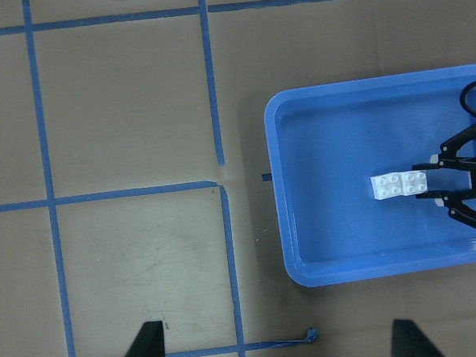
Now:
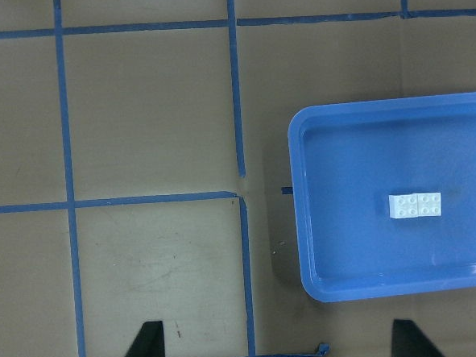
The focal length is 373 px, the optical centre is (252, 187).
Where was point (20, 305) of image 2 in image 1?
[7, 305]
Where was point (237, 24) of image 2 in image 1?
[208, 11]
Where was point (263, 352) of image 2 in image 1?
[252, 340]
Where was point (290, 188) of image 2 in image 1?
[269, 174]
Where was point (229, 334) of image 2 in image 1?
[217, 323]
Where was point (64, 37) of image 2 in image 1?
[34, 33]
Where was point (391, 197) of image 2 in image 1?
[372, 179]
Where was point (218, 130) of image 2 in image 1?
[195, 119]
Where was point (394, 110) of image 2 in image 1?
[370, 89]
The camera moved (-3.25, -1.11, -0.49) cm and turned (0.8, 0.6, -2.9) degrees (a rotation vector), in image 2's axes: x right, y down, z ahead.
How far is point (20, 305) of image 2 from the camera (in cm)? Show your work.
Same point in image 1: (7, 305)
Lens distortion: small
With the camera's turn undone = (7, 305) rotated by (-0.8, -0.6, 2.9) degrees = (-6, 299)
Shift in x = -6 - 20 = -26 px
Pixels from centre = -6 - 252 = -258 px
Depth = (focal length * move right - pixels from centre * move ahead) / shift = (373 * (-3.25) - (-258) * (-0.49)) / (-26) = (-1212.25 - 126.42) / (-26) = -1338.67 / (-26) = 51.5 cm
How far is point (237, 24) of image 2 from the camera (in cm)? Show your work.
Same point in image 1: (208, 11)
Lens distortion: small
With the camera's turn undone = (208, 11) rotated by (-0.8, -0.6, 2.9) degrees = (213, 15)
Shift in x = 213 - 237 = -24 px
Pixels from centre = 213 - 252 = -39 px
Depth = (focal length * move right - pixels from centre * move ahead) / shift = (373 * (-3.25) - (-39) * (-0.49)) / (-24) = (-1212.25 - 19.11) / (-24) = -1231.36 / (-24) = 51.3 cm
